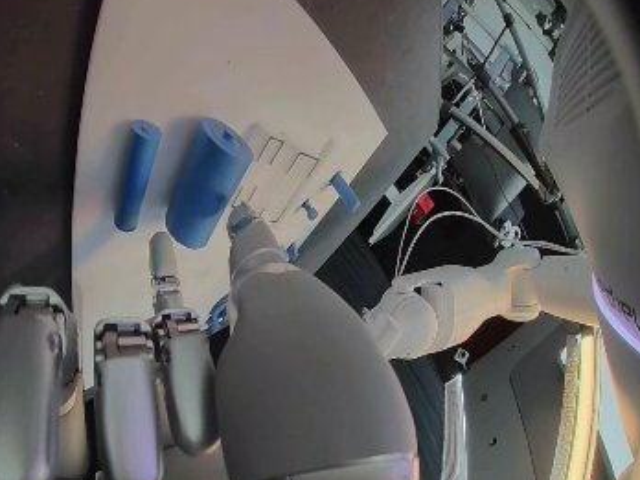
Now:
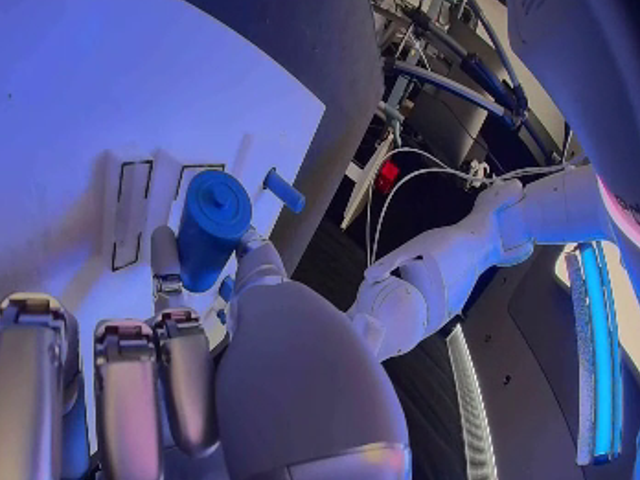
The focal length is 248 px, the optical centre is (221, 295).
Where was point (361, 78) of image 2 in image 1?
[419, 115]
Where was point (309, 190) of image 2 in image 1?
[356, 197]
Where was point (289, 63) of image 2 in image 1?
[372, 95]
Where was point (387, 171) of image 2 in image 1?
[423, 203]
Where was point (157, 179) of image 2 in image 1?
[281, 153]
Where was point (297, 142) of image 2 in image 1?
[359, 155]
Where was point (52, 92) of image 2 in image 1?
[247, 70]
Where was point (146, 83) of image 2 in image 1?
[292, 87]
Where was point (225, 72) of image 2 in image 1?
[334, 93]
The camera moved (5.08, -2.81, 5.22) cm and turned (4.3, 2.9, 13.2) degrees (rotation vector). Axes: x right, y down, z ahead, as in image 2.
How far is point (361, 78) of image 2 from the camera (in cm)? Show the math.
Same point in image 1: (419, 115)
Lens distortion: too large to triangulate
Depth by eye ≈ 31.5 cm
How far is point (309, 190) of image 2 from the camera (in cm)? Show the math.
Same point in image 1: (356, 197)
Lens distortion: too large to triangulate
Depth by eye ≈ 41.9 cm
